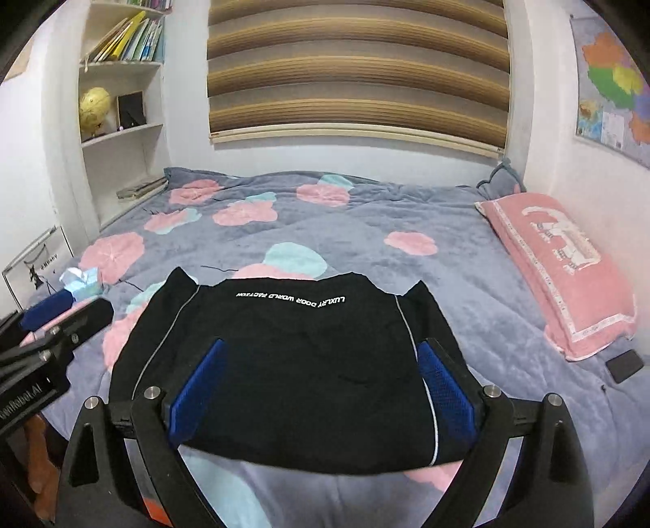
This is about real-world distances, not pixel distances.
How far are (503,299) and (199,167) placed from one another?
1.41 m

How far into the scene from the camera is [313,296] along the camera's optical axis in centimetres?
37.9

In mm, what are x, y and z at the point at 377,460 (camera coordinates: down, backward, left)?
(209, -210, -60)

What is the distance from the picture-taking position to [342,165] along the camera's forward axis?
1.06 meters

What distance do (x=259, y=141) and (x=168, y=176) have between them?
56.8 cm

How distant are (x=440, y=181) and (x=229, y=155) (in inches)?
40.35

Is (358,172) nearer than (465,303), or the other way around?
(465,303)

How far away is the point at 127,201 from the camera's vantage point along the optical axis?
36.50 inches

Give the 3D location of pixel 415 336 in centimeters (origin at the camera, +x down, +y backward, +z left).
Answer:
(9.9, -34.3, -13.7)

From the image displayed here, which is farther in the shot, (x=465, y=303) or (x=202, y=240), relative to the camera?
(x=202, y=240)

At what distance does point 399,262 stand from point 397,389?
38.8 cm

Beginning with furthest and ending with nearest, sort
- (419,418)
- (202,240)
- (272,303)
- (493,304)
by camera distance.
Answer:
(202,240)
(493,304)
(272,303)
(419,418)

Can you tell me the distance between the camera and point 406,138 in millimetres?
912

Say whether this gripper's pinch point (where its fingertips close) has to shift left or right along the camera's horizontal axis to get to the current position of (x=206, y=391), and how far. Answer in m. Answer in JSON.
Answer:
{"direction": "left", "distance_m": 0.049}

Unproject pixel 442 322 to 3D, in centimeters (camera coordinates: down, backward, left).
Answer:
(8.1, -34.7, -18.4)

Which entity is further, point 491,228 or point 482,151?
point 482,151

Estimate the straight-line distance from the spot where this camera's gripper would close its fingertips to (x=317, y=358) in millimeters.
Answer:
187

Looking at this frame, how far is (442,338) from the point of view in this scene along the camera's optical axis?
1.063ft

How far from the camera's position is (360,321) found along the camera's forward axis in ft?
1.12

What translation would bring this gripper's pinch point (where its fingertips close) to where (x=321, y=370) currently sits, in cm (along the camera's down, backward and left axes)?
(8.7, -15.9, 0.4)

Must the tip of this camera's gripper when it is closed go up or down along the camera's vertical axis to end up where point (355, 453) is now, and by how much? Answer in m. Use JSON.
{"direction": "down", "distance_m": 0.163}

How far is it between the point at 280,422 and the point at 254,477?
0.09 m

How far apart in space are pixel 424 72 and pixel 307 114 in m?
0.54

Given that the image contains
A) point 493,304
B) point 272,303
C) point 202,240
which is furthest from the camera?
point 202,240

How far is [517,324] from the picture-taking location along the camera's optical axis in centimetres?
41.0

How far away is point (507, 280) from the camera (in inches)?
21.10

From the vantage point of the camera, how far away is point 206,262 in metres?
0.60
